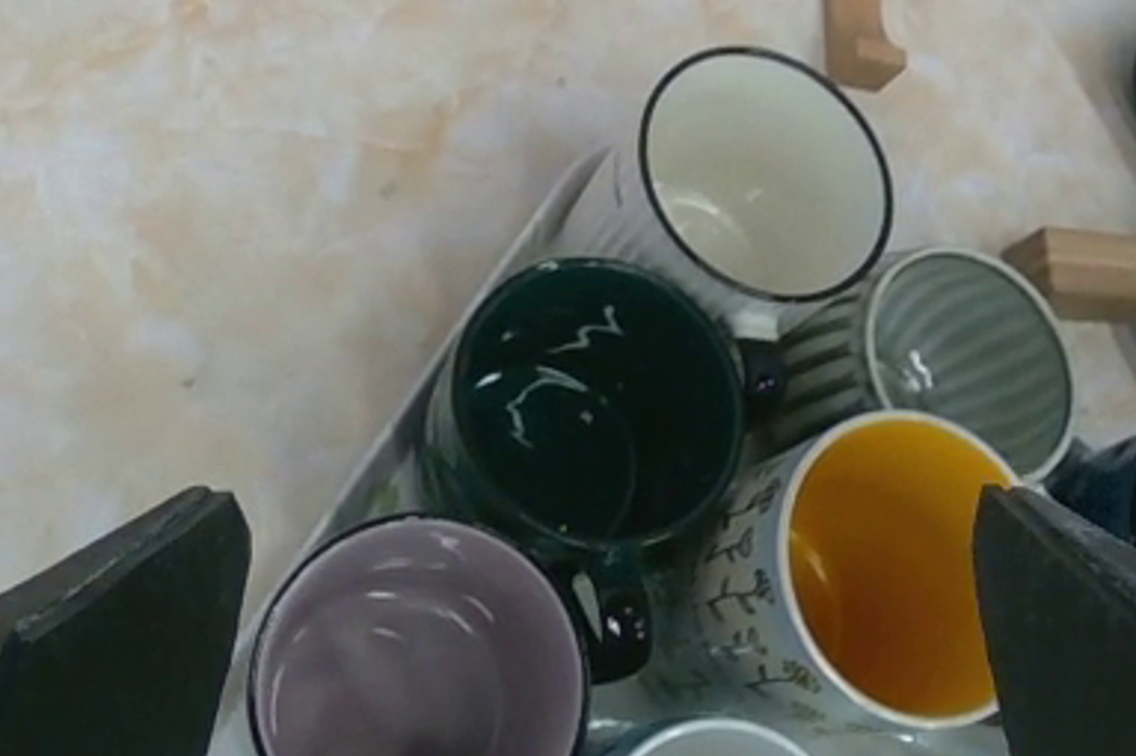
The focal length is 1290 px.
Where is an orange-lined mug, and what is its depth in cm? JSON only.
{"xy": [858, 606], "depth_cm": 40.4}
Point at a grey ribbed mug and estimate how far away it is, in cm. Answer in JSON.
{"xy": [938, 342], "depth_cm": 47.9}
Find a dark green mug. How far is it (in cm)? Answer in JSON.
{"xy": [579, 452], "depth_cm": 44.6}
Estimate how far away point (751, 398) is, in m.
0.38
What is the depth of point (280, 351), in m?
0.44
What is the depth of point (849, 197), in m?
0.43
